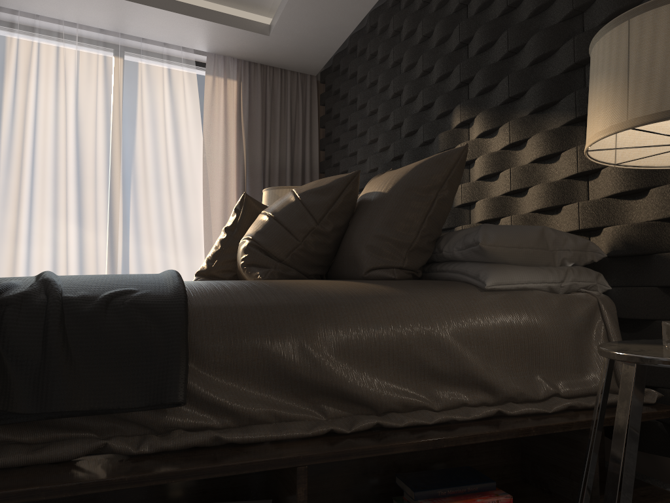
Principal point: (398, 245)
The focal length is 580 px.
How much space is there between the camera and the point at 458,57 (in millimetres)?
2886

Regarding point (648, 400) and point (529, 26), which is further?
point (529, 26)

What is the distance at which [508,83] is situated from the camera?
7.96 ft

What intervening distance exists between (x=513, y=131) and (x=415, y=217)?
0.71m

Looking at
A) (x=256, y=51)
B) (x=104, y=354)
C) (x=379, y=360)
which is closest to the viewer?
(x=104, y=354)

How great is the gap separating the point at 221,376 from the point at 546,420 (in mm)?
800

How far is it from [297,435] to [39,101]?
3801 mm

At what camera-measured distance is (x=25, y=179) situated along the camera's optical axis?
396 centimetres

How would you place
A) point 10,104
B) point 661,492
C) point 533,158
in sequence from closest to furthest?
point 661,492
point 533,158
point 10,104

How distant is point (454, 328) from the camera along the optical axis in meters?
1.52

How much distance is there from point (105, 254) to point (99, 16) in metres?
1.67

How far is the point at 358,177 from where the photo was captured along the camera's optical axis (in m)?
2.04

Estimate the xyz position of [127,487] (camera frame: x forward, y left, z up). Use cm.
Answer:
(102, 48, -43)

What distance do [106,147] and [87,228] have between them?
0.63 m

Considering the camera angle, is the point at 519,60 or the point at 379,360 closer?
the point at 379,360

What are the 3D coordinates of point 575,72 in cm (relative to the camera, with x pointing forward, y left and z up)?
(211, -65, 63)

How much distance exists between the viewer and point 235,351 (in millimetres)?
1287

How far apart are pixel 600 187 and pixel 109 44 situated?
3852 mm

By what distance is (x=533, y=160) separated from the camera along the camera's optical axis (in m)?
2.27

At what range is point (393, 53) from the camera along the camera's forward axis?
356 centimetres

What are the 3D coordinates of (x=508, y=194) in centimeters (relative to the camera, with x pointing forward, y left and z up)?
(246, -47, 22)

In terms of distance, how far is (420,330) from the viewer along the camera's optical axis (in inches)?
58.2

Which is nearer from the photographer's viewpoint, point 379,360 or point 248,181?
point 379,360
